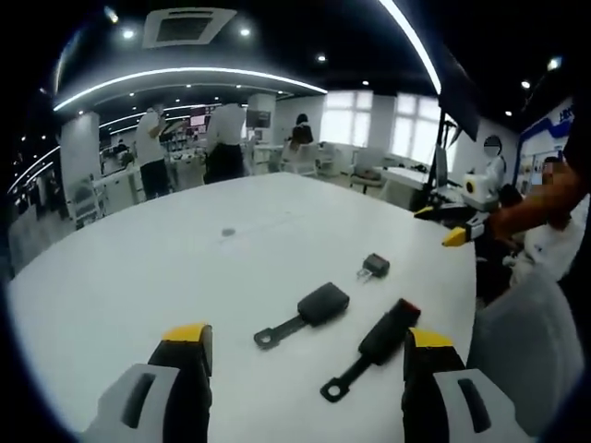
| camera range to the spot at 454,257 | 19.0 in |
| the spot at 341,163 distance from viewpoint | 193.2 in |
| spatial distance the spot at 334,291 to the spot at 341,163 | 201.6 in |
